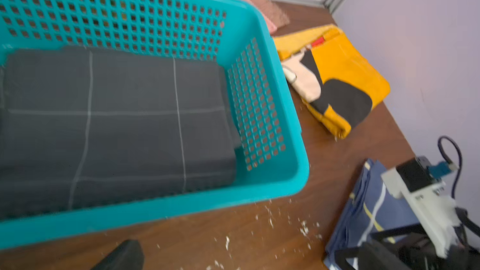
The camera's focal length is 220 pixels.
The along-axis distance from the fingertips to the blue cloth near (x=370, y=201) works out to 0.21 m.
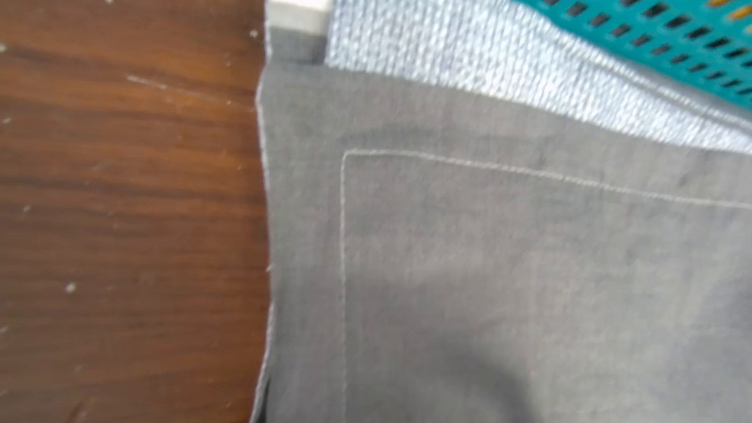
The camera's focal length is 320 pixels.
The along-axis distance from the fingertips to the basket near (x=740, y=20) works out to 0.07 m.
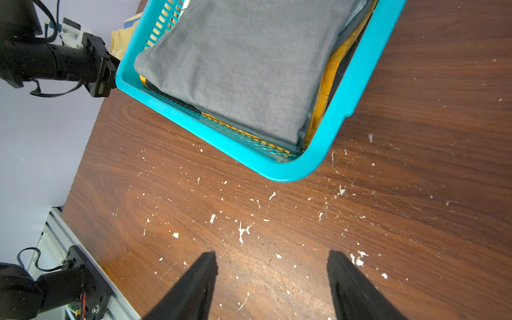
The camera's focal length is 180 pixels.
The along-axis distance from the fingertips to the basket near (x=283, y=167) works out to 0.06 m.
